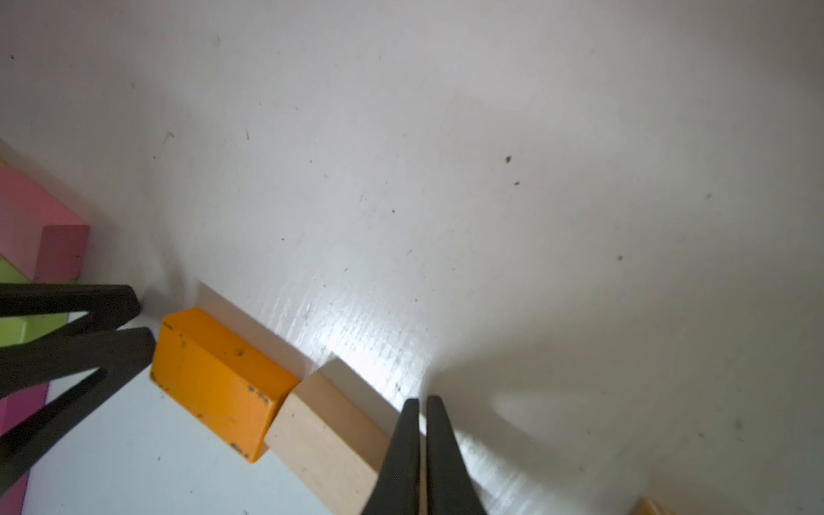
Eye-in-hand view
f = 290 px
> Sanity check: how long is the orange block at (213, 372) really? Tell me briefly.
About 0.056m, I think.
